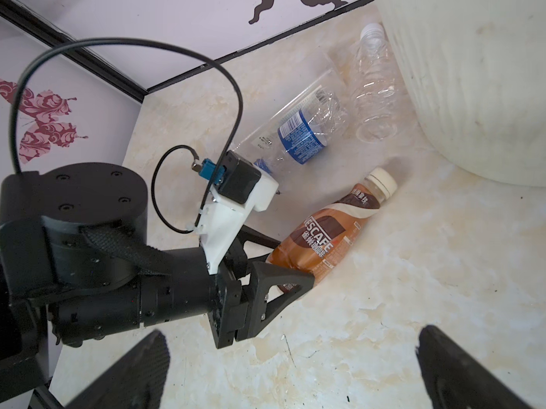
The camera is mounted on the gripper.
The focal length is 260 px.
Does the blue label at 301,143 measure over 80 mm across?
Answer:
nope
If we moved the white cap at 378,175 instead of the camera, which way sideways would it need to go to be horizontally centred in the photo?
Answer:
left
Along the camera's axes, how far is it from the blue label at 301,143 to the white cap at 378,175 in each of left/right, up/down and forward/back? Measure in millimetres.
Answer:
right by 85; down by 41; back by 43
